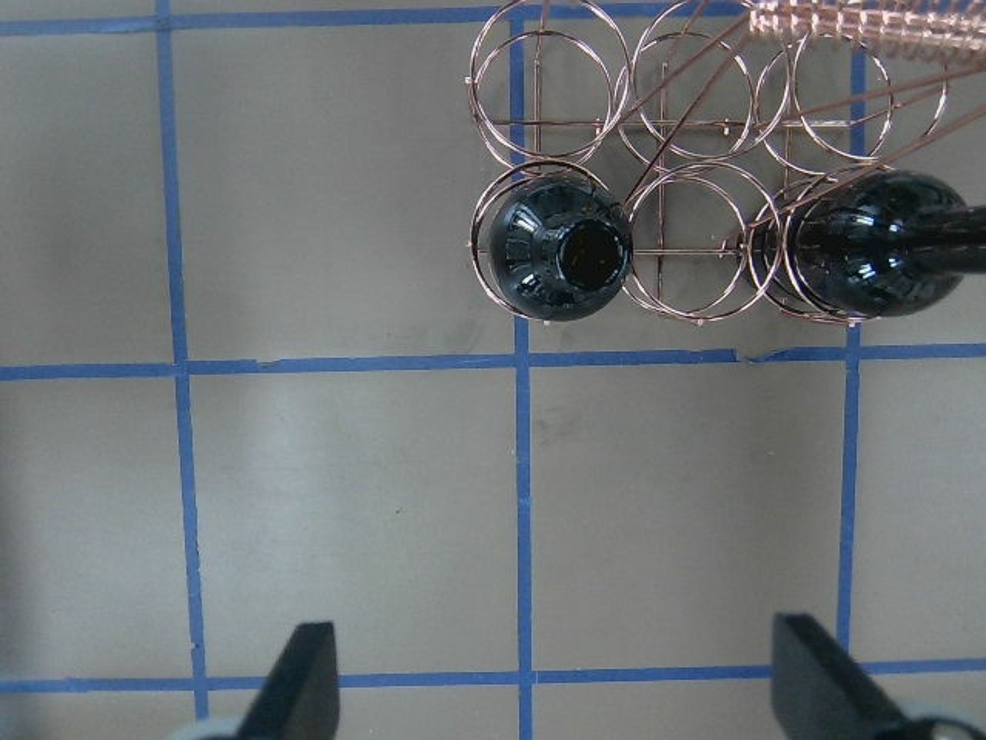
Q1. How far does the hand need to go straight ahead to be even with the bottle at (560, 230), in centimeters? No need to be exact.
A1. around 10 cm

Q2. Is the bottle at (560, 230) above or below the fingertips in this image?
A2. above

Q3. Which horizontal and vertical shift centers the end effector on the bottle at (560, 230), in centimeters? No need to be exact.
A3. 1 cm right, then 10 cm up

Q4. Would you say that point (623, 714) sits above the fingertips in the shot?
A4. no

